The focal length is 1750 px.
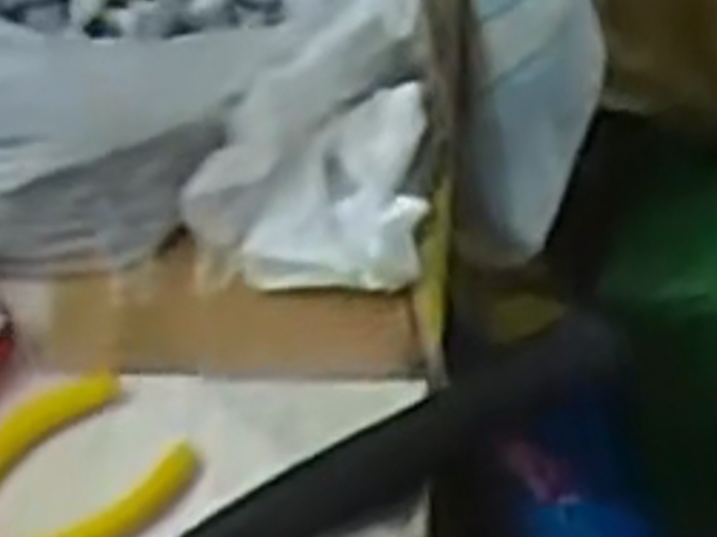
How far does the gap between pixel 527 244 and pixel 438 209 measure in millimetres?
91

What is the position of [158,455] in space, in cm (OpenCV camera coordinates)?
(-5.2, 4.9, 45.4)

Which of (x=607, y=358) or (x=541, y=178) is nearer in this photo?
(x=607, y=358)

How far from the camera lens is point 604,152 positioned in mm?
625

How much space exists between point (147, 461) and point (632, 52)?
24.9 centimetres

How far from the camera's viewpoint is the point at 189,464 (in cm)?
45.1

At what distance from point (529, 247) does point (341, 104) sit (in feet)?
0.328

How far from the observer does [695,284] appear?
0.618 metres

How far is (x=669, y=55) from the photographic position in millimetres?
619

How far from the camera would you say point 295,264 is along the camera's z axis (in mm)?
493

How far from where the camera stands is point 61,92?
0.476 meters

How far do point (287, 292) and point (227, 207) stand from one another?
0.031m

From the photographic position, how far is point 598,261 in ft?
2.031

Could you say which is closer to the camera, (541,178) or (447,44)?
(447,44)

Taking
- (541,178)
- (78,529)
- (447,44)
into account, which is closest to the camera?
(78,529)

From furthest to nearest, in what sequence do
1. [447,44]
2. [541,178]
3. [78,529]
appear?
[541,178] → [447,44] → [78,529]

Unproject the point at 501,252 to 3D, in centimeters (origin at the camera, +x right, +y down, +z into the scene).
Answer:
(4.5, -0.5, 55.9)

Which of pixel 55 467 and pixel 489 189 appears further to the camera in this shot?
pixel 489 189

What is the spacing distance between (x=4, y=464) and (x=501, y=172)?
0.175m

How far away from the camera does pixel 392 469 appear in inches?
17.93

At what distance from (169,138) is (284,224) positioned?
4.0cm

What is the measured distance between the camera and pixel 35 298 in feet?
1.641

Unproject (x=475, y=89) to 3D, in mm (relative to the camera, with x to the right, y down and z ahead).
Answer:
(33, -50, 501)
